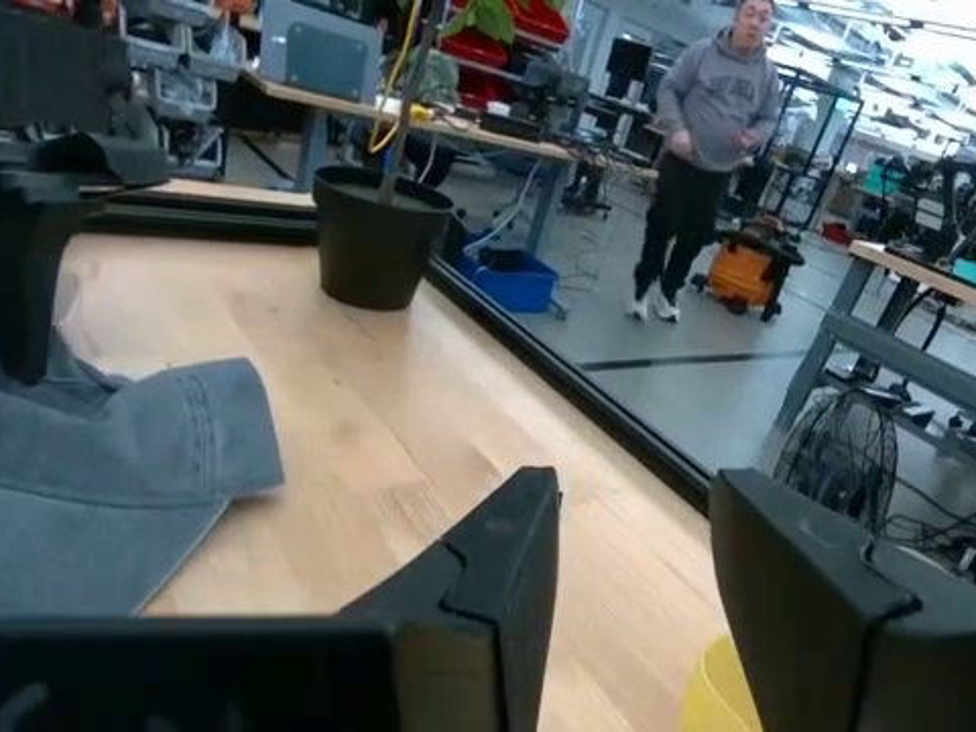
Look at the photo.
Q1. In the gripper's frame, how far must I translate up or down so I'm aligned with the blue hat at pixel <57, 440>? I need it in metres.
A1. down 0.057

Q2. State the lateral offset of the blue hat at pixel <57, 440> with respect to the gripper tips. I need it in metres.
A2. left 0.205

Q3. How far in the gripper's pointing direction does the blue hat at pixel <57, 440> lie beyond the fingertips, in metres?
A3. 0.125

